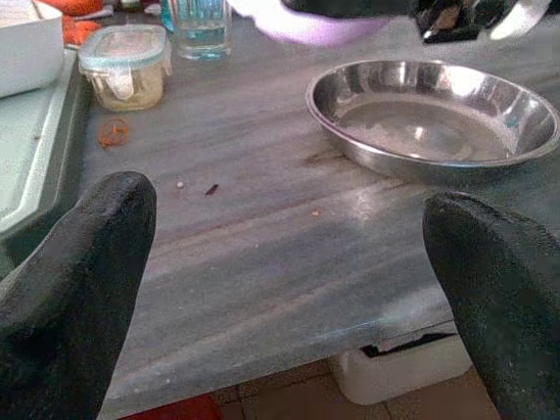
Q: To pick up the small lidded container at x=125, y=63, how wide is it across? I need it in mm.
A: A gripper closing on the small lidded container at x=125, y=63 needs an opening of about 66 mm.
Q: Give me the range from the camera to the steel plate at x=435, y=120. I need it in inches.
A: The steel plate at x=435, y=120 appears at a camera distance of 11.6 in.
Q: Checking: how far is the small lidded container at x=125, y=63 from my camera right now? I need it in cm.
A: In this image, the depth of the small lidded container at x=125, y=63 is roughly 29.9 cm.
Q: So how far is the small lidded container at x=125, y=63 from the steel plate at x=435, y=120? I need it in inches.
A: In the real scene, the small lidded container at x=125, y=63 and the steel plate at x=435, y=120 are separated by 8.9 in, point to point.
